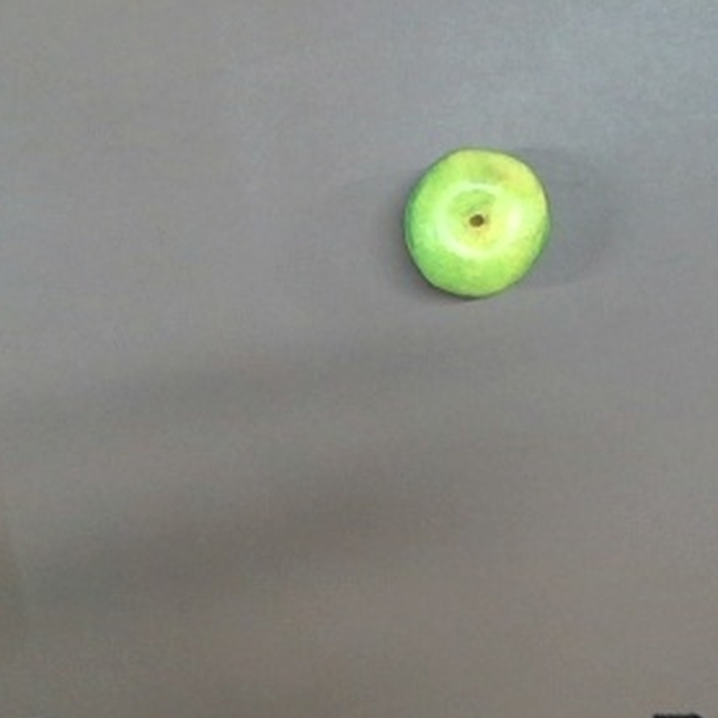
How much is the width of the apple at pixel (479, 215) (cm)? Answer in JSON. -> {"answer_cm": 7.7}
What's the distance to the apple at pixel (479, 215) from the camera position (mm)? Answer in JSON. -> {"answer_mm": 534}
